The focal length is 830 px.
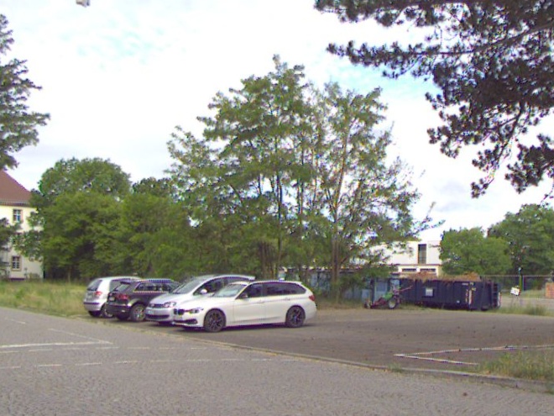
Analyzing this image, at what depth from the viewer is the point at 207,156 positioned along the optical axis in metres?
35.2

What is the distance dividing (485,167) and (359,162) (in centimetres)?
1897

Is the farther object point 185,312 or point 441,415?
point 185,312

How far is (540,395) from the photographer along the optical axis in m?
10.8

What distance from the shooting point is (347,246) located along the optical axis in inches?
1406

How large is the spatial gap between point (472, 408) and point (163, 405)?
3.55 metres

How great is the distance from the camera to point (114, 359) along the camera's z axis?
44.9ft

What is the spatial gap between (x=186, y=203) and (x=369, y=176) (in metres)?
9.08

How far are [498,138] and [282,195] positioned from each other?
20.0m

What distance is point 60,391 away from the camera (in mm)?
9960

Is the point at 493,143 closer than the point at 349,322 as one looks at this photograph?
Yes

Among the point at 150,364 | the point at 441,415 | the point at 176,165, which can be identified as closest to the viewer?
the point at 441,415

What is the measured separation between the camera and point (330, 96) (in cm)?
3846

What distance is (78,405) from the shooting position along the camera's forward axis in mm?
9072

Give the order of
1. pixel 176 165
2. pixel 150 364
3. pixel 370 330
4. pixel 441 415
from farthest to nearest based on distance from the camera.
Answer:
pixel 176 165 > pixel 370 330 > pixel 150 364 > pixel 441 415

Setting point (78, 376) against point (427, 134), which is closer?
point (78, 376)

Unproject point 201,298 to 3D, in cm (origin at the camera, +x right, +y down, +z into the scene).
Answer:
(-218, 252, 2364)

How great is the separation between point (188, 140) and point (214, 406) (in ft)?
91.7

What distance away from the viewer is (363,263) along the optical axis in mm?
38227

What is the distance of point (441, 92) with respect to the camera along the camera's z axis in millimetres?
19525

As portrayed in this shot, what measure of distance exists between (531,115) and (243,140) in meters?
16.2

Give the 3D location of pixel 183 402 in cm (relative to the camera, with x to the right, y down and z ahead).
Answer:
(-108, 216, 939)

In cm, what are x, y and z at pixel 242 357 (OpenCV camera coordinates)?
(-62, 253, 1445)
